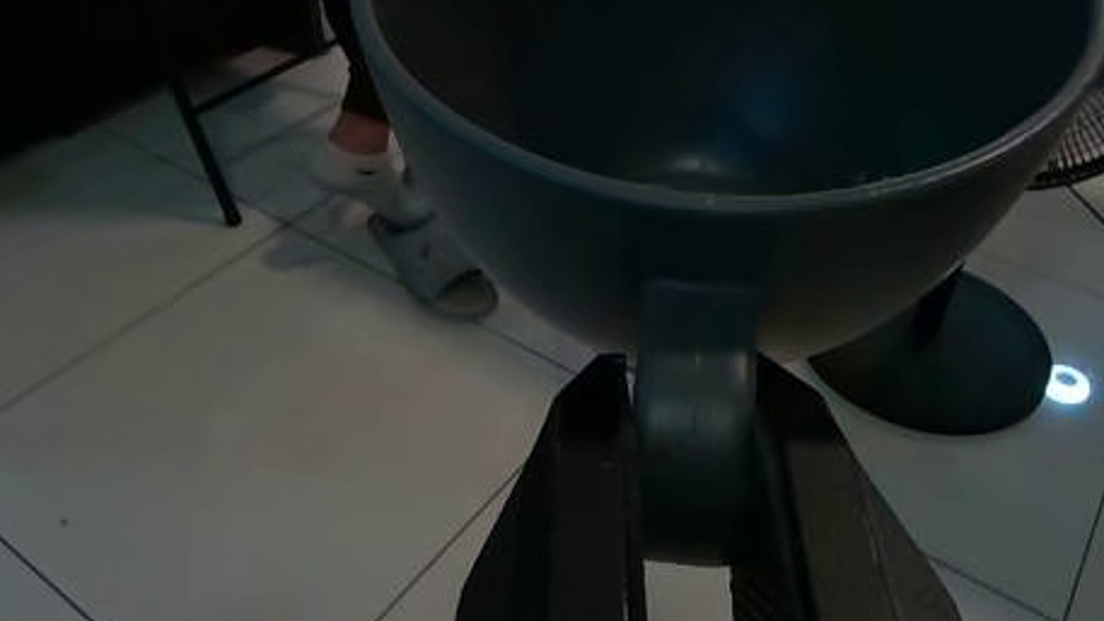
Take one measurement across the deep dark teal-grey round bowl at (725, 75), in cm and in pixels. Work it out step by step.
Physical size ~ 6.9 cm
Edges: (365, 52), (1081, 99)
Size in the image = sqrt((1081 - 365)**2 + (99 - 52)**2) = 718 px
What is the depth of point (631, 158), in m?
0.17
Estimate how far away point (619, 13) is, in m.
0.16
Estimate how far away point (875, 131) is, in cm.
15.5
